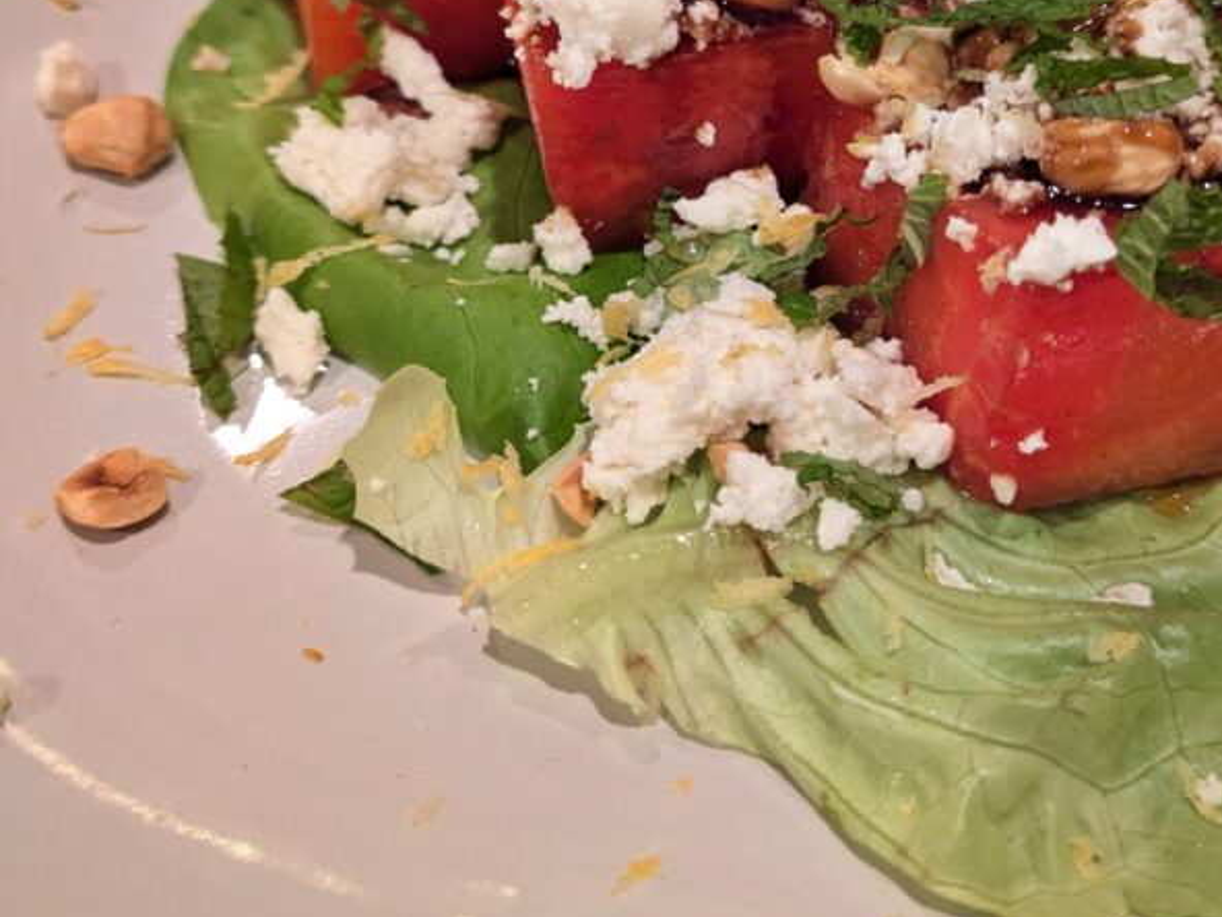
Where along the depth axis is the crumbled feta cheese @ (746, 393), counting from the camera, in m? 0.313 m from the camera.
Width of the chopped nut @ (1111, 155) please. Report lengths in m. About 0.011 m, judging by the image.
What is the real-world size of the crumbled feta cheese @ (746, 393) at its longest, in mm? I'd put the crumbled feta cheese @ (746, 393) at 47 mm.
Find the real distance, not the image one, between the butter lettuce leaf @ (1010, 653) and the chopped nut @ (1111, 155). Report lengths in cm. I get 6.8 cm.
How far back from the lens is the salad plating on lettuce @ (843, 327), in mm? Maybe 340 mm.
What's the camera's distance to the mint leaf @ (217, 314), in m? 0.340 m.
